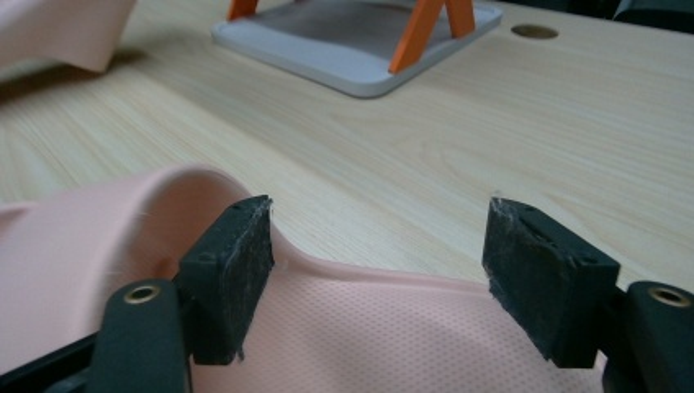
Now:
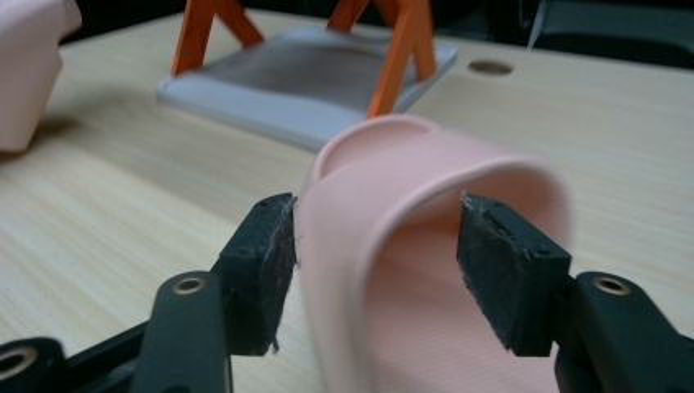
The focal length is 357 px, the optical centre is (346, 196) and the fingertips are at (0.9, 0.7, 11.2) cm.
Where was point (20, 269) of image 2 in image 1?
[91, 156]
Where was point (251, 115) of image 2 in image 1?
[288, 56]
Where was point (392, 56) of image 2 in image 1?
[419, 10]
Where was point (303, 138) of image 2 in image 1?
[330, 79]
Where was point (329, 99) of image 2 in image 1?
[362, 48]
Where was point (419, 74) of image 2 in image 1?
[453, 31]
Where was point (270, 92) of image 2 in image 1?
[311, 39]
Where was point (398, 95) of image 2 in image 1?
[427, 48]
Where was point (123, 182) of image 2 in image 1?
[175, 103]
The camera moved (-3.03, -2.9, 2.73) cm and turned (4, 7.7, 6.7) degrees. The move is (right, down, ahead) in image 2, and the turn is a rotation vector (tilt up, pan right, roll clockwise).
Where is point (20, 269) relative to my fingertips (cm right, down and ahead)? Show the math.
In image 1: (91, 156)
Lens distortion: small
Corrected for the turn = (91, 156) rotated by (-4, -7.7, -6.7) degrees = (9, 214)
Shift in y = 214 - 269 = -55 px
Pixels from centre = 214 - 196 = 18 px
Depth = (focal length · move down - pixels from centre · move ahead) / shift = (357 · (-2.9) - 18 · 2.73) / (-55) = (-1035.3 - 49.14) / (-55) = -1084.44 / (-55) = 19.7 cm
Right of the camera ≈ -18.2 cm
Down from the camera ≈ 4.1 cm
Offset = (right, down, depth) - fingertips = (-18.2, 4.1, 19.7) - (0.9, 0.7, 11.2) = (-19.1, 3.4, 8.5) cm
If I closed now, would that point be between the fingertips? no
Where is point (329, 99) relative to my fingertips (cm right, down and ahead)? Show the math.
In image 1: (362, 48)
Lens distortion: small
Corrected for the turn = (362, 48) rotated by (-4, -7.7, -6.7) degrees = (299, 78)
Shift in x = 299 - 329 = -30 px
Pixels from centre = 299 - 346 = -47 px
Depth = (focal length · move right - pixels from centre · move ahead) / shift = (357 · (-3.03) - (-47) · 2.73) / (-30) = (-1081.71 - (-128.31)) / (-30) = -953.4 / (-30) = 31.8 cm
Right of the camera = (x - centre x) · depth / focal length = (329 - 346) · 31.8 / 357 = -1.5 cm
Down from the camera = (y - centre y) · depth / focal length = (99 - 196) · 31.8 / 357 = -8.6 cm
Offset = (right, down, depth) - fingertips = (-1.5, -8.6, 31.8) - (0.9, 0.7, 11.2) = (-2.4, -9.3, 20.6) cm
If I closed now, would that point be between the fingertips? no
